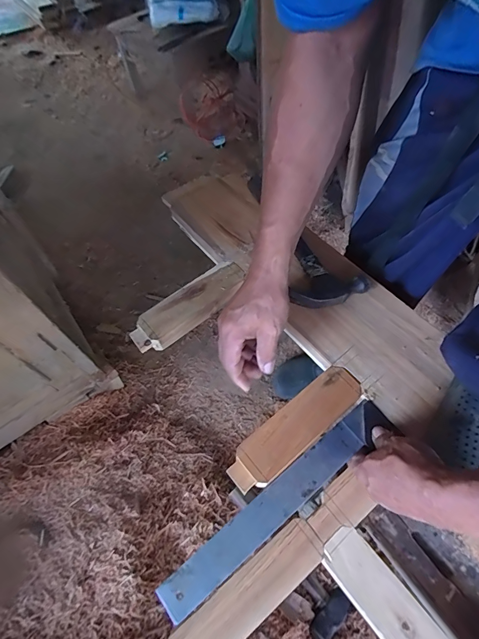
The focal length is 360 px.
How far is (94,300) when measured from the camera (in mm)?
1230

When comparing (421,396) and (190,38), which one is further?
(190,38)

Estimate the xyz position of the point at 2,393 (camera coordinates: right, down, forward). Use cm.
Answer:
(-45.3, 14.2, 67.9)

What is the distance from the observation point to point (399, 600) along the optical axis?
380 millimetres

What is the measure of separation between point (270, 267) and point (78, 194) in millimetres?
1561

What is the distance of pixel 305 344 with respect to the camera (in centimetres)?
48.3

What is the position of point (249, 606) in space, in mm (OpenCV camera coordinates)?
(11, 307, 381)

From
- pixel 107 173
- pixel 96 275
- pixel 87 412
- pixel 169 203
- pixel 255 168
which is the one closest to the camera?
pixel 169 203

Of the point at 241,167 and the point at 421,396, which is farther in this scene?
the point at 241,167

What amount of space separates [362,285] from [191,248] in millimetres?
881

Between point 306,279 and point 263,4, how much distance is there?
996 mm

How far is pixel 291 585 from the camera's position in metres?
0.390

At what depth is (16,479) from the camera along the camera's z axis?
0.767 meters

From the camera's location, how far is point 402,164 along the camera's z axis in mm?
458

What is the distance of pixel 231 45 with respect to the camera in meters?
1.469

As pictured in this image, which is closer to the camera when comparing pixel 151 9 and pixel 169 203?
pixel 169 203

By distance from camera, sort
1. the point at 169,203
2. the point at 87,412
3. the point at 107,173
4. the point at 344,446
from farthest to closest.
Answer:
1. the point at 107,173
2. the point at 87,412
3. the point at 169,203
4. the point at 344,446

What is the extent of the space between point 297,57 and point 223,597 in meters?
0.551

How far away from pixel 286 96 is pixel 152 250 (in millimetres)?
1082

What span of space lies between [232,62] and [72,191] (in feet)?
3.395

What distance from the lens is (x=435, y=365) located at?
17.95 inches

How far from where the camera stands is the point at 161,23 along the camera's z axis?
61.52 inches

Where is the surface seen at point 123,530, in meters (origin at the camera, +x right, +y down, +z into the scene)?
(-0.232, 0.421, 0.712)
